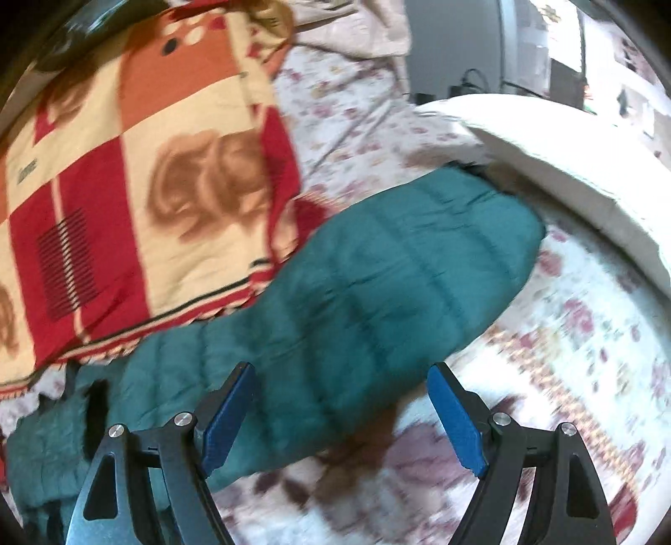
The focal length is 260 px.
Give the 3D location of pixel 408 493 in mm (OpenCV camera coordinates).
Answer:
(46, 131, 134)

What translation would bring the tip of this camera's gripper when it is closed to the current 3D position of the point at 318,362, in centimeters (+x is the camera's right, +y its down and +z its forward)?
(-1.3, 0.3, 2.6)

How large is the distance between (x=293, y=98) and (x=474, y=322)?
0.356m

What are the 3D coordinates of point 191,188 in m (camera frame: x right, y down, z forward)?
(-0.170, -0.125, 0.251)

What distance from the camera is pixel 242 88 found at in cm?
22.9

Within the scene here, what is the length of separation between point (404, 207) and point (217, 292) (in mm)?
216

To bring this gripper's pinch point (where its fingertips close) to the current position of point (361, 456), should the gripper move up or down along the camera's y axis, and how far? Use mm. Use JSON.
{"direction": "down", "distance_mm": 77}

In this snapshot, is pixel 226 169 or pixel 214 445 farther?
pixel 226 169

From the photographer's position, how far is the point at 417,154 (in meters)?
0.283

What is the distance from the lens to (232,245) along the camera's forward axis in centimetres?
27.5

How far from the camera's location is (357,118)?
0.336m

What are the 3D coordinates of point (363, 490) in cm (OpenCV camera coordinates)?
(1.8, 13.7, 14.9)

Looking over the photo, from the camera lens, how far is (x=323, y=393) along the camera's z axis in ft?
0.475

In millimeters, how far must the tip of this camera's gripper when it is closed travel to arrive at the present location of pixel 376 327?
34

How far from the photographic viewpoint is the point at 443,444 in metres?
0.132

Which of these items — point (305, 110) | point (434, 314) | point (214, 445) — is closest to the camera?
point (214, 445)

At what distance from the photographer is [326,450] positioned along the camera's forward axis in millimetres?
176

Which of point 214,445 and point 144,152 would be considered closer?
point 214,445

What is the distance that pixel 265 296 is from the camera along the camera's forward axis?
21.2 centimetres

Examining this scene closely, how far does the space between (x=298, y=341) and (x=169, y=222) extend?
222 millimetres

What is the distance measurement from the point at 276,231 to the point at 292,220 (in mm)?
19

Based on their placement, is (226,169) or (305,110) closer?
(226,169)

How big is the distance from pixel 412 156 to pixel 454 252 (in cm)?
19.9

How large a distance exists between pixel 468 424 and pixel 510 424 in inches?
0.55

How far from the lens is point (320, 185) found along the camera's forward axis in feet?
0.918

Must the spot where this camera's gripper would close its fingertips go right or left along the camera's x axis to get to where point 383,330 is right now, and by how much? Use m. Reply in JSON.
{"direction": "right", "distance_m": 0.024}

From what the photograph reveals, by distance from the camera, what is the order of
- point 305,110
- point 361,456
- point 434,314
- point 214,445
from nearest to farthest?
point 214,445
point 434,314
point 361,456
point 305,110
